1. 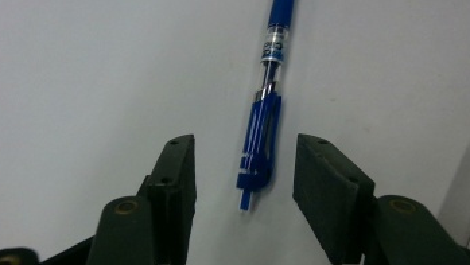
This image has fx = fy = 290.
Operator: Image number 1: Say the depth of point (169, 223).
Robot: 7.3 cm.
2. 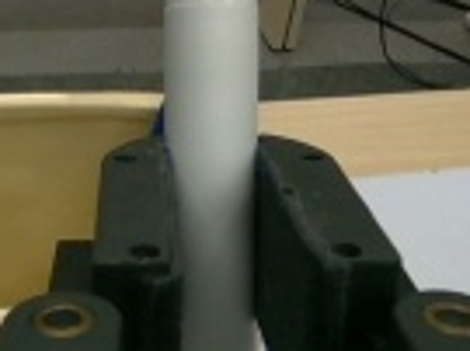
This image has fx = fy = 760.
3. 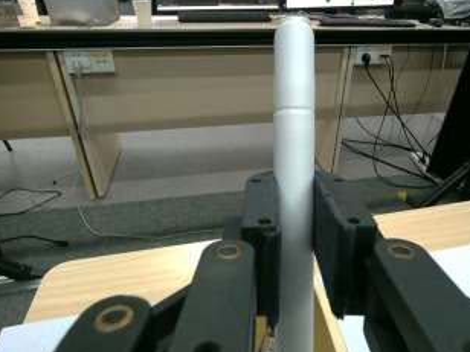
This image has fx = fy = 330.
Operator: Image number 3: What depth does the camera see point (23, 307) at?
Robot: 120.7 cm.
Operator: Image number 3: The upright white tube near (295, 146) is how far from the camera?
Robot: 10.0 cm.
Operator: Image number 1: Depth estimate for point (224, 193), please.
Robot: 15.2 cm.
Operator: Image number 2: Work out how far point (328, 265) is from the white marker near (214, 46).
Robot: 3.8 cm.
